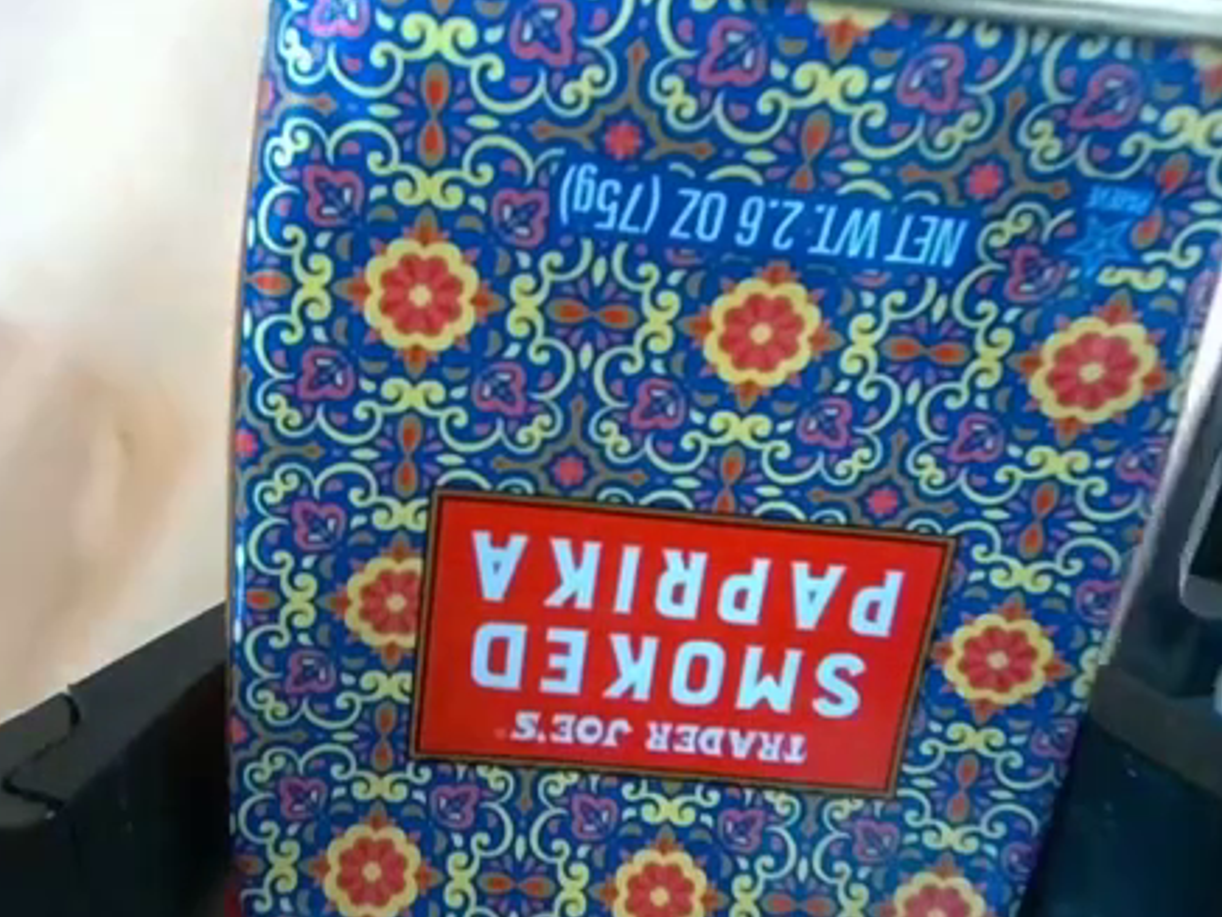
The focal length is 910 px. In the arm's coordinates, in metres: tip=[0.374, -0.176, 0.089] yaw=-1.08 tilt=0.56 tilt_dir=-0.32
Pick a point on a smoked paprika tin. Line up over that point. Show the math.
Smoked paprika tin: pixel (738, 228)
Spot straight below the gripper: (403, 570)
Error right in the image ≈ -0.018 m (measured parallel to the ground, though from here the point appears right of the landing spot)
Error up in the image ≈ 0.031 m
Image right, in the arm's axes = (cos(yaw), sin(yaw)) = (cos(-1.08), sin(-1.08)) = (0.471, -0.882)
Image up, in the arm's axes = (-sin(yaw), cos(yaw)) = (0.882, 0.471)
Move = error right × image right + error up × image up = -0.018 × (0.471, -0.882) + 0.031 × (0.882, 0.471) = (0.019, 0.030) m
Target = tip + move = (0.374, -0.176) + (0.019, 0.030) = (0.393, -0.146) m
Distance to move = √(0.019² + 0.030²) = 0.036 m
Lined up already (within 0.02 m)? 0.036 ≥ 0.02, so no
